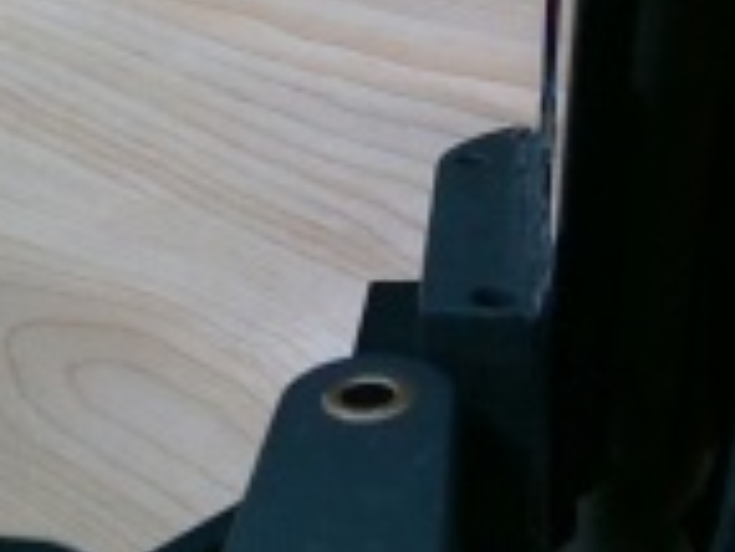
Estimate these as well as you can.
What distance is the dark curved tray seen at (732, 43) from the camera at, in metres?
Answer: 0.059 metres
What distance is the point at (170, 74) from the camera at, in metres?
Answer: 0.305 metres
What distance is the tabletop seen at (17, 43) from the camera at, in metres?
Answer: 0.339 metres
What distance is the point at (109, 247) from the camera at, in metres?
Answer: 0.257 metres
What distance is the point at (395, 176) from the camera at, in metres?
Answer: 0.250 metres
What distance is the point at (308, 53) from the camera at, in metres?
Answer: 0.296 metres
